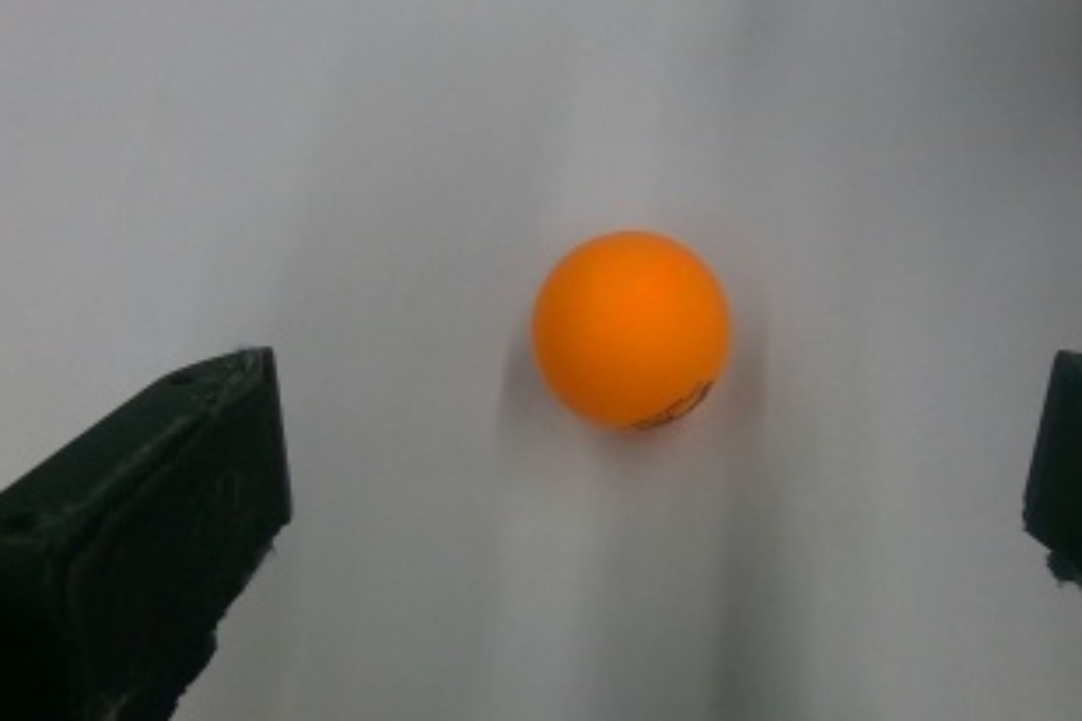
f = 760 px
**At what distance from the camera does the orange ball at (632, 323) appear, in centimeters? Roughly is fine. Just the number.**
13

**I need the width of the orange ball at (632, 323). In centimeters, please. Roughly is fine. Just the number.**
4

